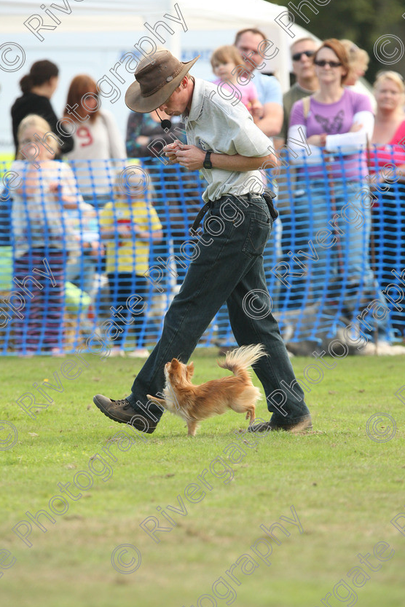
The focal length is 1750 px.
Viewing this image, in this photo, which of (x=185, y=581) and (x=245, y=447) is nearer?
(x=185, y=581)

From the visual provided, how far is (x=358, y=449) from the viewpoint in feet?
30.6

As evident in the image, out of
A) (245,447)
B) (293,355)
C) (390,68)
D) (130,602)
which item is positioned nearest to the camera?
(130,602)

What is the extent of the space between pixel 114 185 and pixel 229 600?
42.4ft

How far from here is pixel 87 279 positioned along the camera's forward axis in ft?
61.3

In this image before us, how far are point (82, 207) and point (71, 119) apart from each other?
2.01m

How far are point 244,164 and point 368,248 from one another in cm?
878

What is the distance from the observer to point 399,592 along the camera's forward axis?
210 inches

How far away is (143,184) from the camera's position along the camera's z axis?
58.4 feet

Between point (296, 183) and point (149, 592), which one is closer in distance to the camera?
point (149, 592)

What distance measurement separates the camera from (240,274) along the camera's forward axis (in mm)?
9500

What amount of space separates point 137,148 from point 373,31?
3860 cm

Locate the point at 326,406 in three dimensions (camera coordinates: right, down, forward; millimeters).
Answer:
(865, 718, 12187)

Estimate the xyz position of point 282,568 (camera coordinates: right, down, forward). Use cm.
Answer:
(26, 88, 579)

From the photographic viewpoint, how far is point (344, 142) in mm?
17625

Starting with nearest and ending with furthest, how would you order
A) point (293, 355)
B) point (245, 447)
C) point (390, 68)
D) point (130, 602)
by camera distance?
point (130, 602) → point (245, 447) → point (293, 355) → point (390, 68)

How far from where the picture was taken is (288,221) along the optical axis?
18.2 metres

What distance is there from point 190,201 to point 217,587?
1307 centimetres

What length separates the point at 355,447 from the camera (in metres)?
9.37

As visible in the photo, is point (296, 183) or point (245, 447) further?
point (296, 183)

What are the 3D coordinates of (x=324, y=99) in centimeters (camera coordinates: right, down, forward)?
(125, -209, 1792)

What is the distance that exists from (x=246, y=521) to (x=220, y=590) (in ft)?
4.55

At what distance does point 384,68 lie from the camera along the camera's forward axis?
2320 inches
